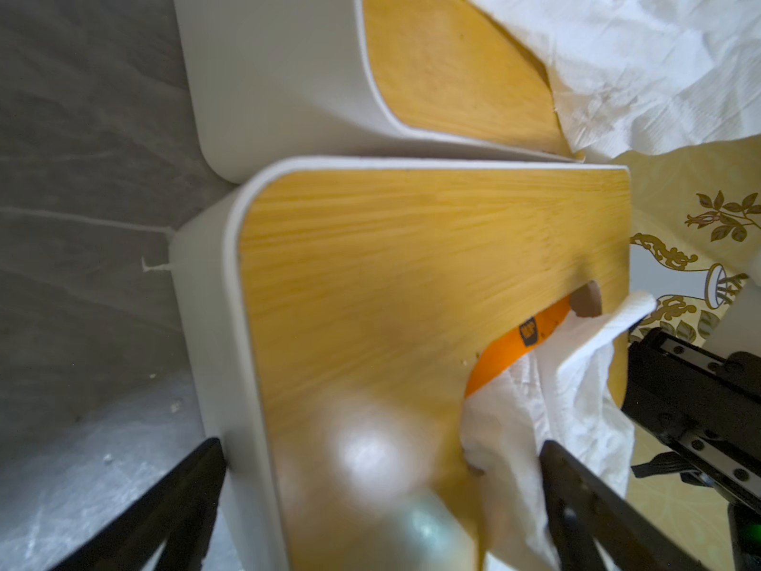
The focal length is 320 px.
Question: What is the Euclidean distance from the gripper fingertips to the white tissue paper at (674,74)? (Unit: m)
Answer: 0.153 meters

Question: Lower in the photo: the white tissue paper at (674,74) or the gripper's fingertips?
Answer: the gripper's fingertips

